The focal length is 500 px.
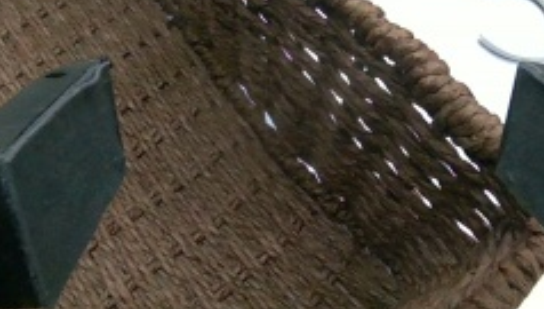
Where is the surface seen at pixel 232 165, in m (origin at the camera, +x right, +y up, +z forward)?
(-0.019, -0.005, 0.235)

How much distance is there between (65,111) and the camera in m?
0.08

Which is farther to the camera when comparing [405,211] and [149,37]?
[149,37]

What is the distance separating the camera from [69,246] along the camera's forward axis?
0.08m

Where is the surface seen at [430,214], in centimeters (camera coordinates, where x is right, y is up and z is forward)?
(5.2, -1.9, 16.2)

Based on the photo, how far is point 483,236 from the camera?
13.9 cm

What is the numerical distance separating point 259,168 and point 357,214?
0.170 ft

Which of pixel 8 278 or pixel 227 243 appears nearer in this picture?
pixel 8 278

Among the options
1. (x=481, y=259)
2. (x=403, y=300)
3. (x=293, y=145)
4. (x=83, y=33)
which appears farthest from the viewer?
(x=83, y=33)

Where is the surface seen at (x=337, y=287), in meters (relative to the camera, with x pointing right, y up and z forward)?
(0.028, -0.057, 0.214)

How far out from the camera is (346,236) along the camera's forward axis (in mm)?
224

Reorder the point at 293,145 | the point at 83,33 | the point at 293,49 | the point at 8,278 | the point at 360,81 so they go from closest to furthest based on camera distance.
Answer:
1. the point at 8,278
2. the point at 360,81
3. the point at 293,49
4. the point at 293,145
5. the point at 83,33

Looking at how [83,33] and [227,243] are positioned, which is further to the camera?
[83,33]

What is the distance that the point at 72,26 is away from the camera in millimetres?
266

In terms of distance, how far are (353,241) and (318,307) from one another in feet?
0.11

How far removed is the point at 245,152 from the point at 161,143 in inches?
1.60

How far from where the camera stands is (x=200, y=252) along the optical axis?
0.711ft

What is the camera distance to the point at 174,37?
267mm

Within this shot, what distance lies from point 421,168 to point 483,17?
0.19 metres

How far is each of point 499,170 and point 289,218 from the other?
0.13 metres

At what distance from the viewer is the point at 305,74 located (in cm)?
17.6

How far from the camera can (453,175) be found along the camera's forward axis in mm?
138

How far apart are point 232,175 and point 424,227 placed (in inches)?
3.77
